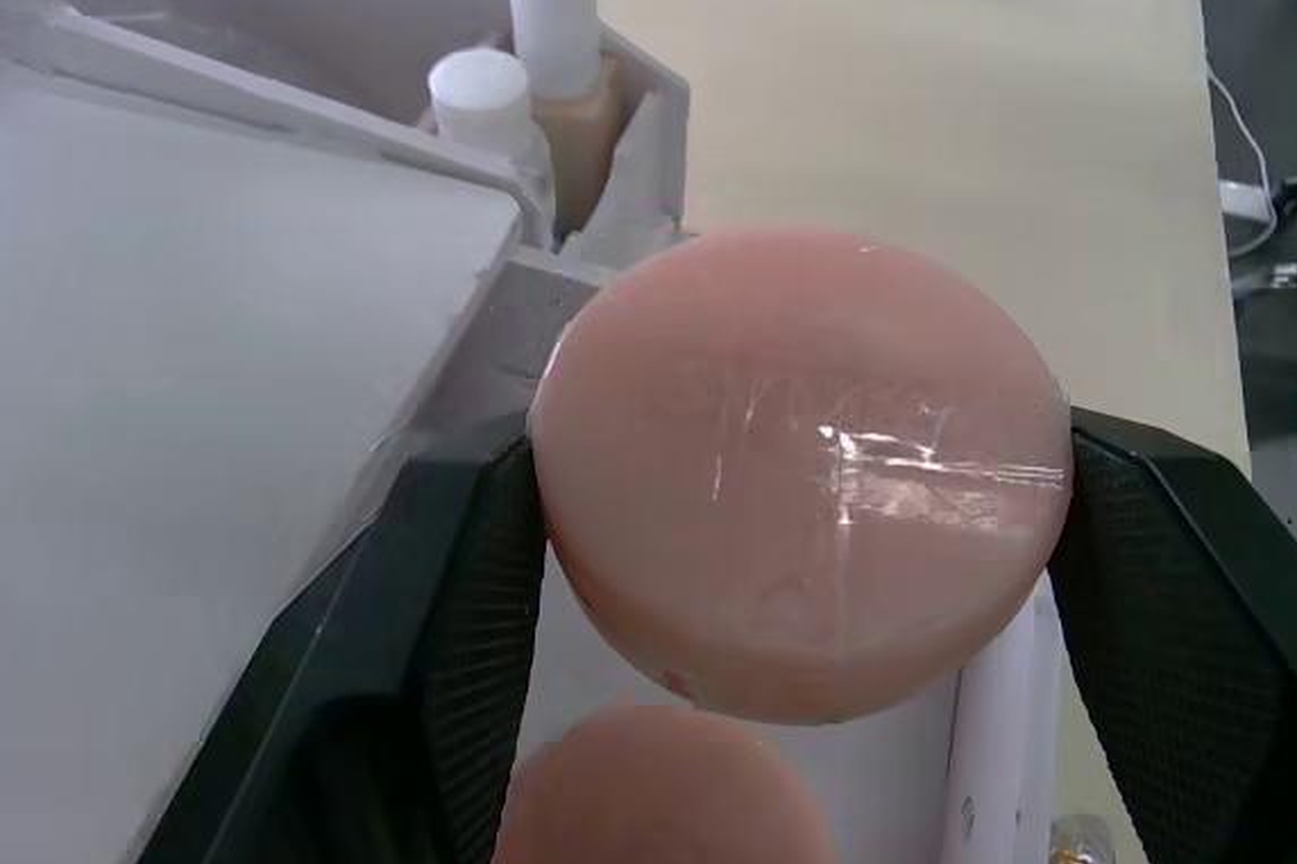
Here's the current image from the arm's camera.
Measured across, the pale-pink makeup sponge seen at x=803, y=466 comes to 54 mm.
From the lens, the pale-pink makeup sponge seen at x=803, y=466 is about 87 mm away.
